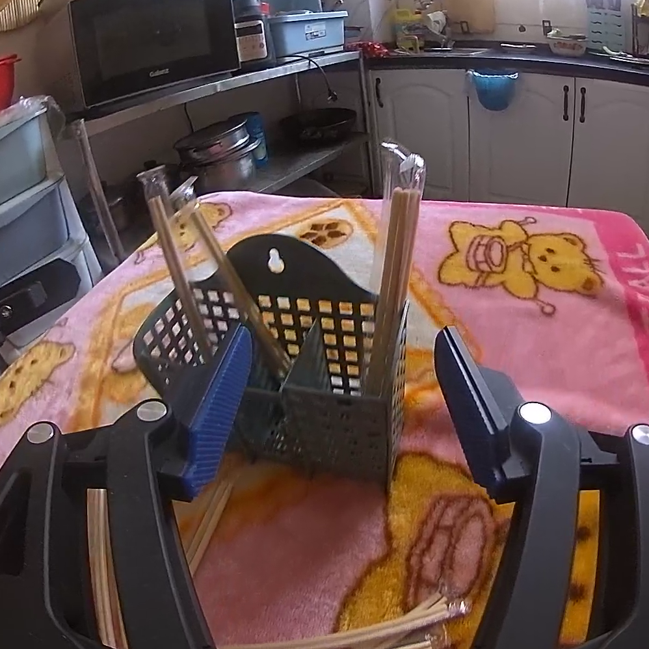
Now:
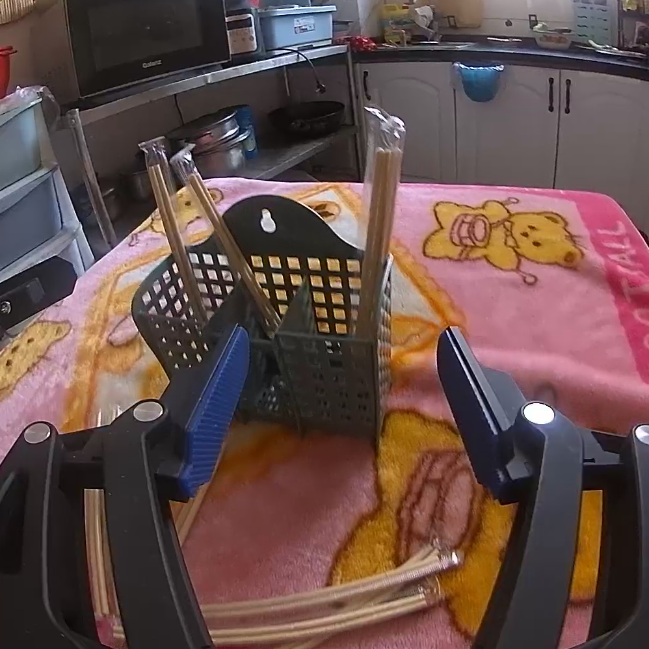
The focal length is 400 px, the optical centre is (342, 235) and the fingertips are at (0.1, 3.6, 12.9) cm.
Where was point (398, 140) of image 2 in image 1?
[418, 181]
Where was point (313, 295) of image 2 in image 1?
[323, 336]
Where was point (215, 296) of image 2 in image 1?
[221, 332]
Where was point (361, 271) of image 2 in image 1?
[375, 315]
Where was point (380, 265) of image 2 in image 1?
[396, 313]
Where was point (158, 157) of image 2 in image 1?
[159, 188]
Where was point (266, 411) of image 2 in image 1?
[274, 451]
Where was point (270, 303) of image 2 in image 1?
[279, 343]
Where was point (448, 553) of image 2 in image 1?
[456, 601]
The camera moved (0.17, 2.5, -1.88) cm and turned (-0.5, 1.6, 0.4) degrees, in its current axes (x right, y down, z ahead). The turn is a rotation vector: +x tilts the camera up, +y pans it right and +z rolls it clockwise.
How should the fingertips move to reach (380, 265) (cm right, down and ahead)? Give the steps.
Match in image 1: (396, 313)
Lens distortion: small
With the camera's turn undone = (396, 313) rotated by (0.5, -1.6, -0.4) degrees = (385, 309)
Disparity in y = 309 - 265 = 44 px
Pixels from centre = 309 - 235 = 74 px
Depth = (focal length × move down - pixels from centre × move ahead) / disparity = (400 × 2.5 - 74 × (-1.88)) / 44 = (1000 - (-139.12)) / 44 = 1139.12 / 44 = 25.9 cm
Right of the camera = (x - centre x) × depth / focal length = (380 - 342) × 25.9 / 400 = 2.5 cm
Down from the camera = (y - centre y) × depth / focal length = (265 - 235) × 25.9 / 400 = 1.9 cm
From the fingertips = (right, down, depth) - fingertips = (2.5, 1.9, 25.9) - (0.1, 3.6, 12.9) = (2.4, -1.7, 13.0) cm
If I closed now, would that point be between the fingertips? no
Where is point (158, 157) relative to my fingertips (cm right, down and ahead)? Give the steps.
Match in image 1: (159, 188)
Lens distortion: too large to triangulate
Estimated depth ≈ 28.1 cm
Right of the camera ≈ -14.1 cm
Down from the camera ≈ -6.1 cm
From the fingertips = (right, down, depth) - fingertips = (-14.1, -6.1, 28.1) - (0.1, 3.6, 12.9) = (-14.2, -9.7, 15.2) cm
If I closed now, would that point be between the fingertips? no
